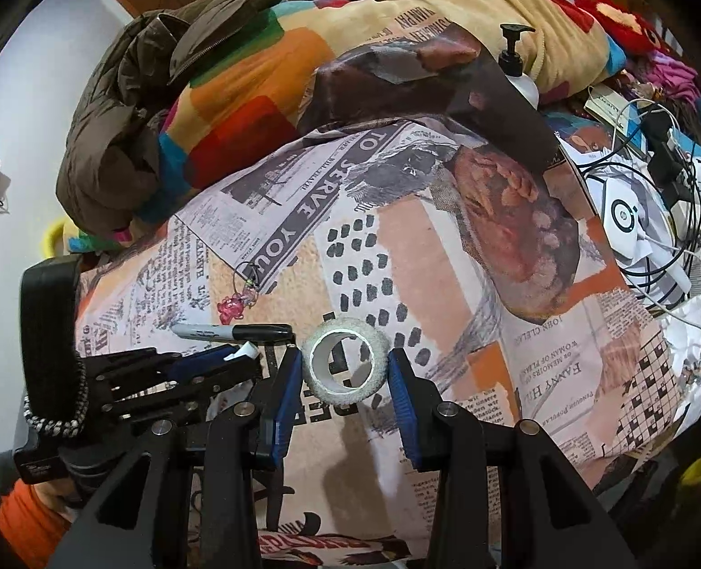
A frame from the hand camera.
### Find a newsprint-patterned cover and give the pixel.
(440,279)

### Is a white tape roll visible? Reply YES or NO.
YES

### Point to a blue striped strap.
There isn't a blue striped strap in this view.

